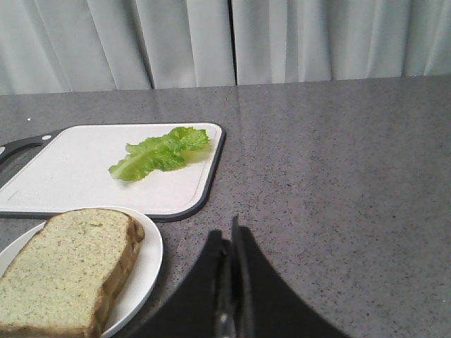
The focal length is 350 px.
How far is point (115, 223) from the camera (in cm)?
36.6
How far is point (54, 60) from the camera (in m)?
0.794
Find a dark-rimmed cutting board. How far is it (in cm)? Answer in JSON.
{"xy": [84, 176], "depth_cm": 51.2}
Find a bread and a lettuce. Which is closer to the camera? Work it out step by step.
Bread: pixel (66, 265), depth ≈ 32.8 cm
Lettuce: pixel (163, 152), depth ≈ 51.5 cm
Comparison: 32.8 < 51.5
Answer: bread
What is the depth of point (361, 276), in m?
0.329
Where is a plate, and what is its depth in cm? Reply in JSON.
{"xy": [146, 265], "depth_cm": 35.1}
